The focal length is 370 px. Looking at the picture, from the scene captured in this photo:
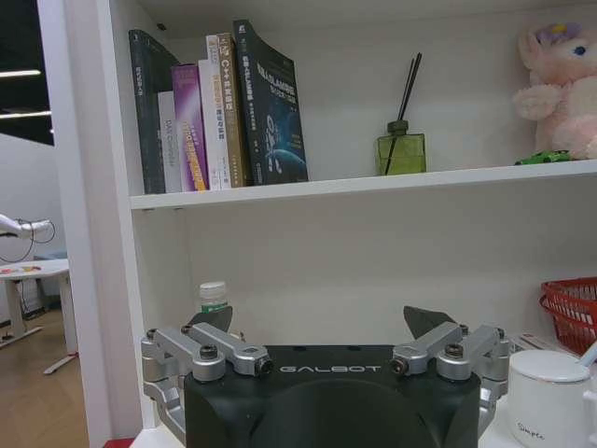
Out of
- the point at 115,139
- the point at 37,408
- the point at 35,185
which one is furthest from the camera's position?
the point at 35,185

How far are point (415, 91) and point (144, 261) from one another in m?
0.60

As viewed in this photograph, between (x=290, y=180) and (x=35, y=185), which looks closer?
(x=290, y=180)

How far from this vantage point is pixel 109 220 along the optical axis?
769 millimetres

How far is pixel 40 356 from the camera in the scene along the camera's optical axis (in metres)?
3.02

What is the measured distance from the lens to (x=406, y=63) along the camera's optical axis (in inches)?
28.85

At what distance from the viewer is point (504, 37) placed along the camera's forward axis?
72.6cm

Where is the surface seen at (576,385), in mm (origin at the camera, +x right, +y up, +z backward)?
(307, -173, -408)

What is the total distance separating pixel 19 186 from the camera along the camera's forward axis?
4.32m

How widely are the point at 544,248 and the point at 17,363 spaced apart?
3.63 metres

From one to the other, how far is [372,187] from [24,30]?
618.7 cm

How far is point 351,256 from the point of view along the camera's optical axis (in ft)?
2.49

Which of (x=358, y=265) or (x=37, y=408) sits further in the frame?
(x=37, y=408)

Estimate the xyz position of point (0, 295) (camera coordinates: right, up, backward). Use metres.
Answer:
(-3.151, -0.688, -3.835)

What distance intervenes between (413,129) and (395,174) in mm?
108

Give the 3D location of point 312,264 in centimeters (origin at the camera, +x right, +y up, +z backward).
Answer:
(2.4, -7.2, -76.2)

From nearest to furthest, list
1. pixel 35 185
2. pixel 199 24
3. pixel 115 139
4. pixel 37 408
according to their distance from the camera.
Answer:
pixel 115 139, pixel 199 24, pixel 37 408, pixel 35 185

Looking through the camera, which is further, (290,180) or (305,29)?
(305,29)

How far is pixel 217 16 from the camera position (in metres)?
0.66

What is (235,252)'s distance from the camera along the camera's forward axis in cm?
76.2

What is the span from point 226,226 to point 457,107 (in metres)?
0.53

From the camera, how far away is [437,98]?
0.74m

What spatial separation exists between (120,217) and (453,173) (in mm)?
470
